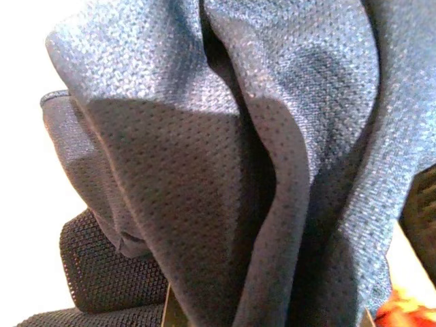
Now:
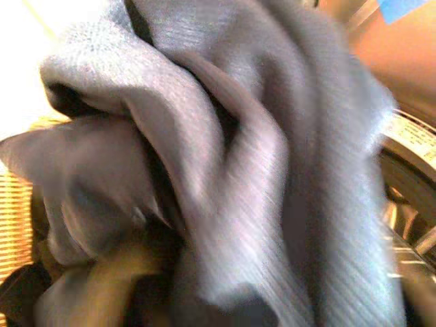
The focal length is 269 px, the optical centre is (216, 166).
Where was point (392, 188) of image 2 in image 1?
out of view
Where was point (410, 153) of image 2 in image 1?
out of view
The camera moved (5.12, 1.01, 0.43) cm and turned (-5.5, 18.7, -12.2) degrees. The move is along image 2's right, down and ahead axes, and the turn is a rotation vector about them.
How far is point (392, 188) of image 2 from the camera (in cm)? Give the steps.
In image 1: out of view, so can't triangulate
Depth ≈ 23.5 cm
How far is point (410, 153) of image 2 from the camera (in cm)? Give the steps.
In image 1: out of view, so can't triangulate
Depth ≈ 21.3 cm
